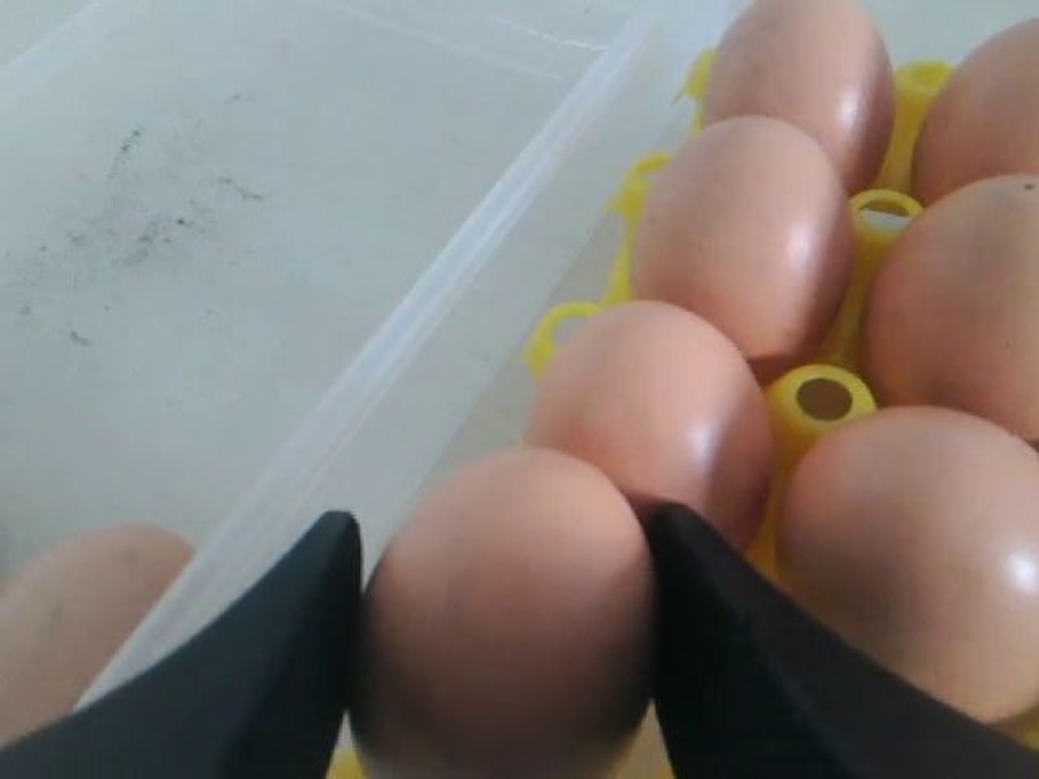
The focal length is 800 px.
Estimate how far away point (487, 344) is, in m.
0.206
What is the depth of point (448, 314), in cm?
21.4
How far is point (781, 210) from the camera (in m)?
0.143
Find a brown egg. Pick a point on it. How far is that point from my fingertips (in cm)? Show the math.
Where the fingertips would meet: pixel (513, 567), depth: about 12.0 cm
Brown egg: pixel (507, 632), depth: about 9.1 cm
Ahead = object depth - fingertip depth = 9.1 - 12.0 = -2.9 cm
Right of the fingertips: about -0.1 cm
Down from the fingertips: about 0.0 cm
Total distance = sqrt(ahead^2 + right^2 + down^2) = sqrt((-2.9)^2 + (-0.1)^2 + 0.0^2) = 2.9 cm
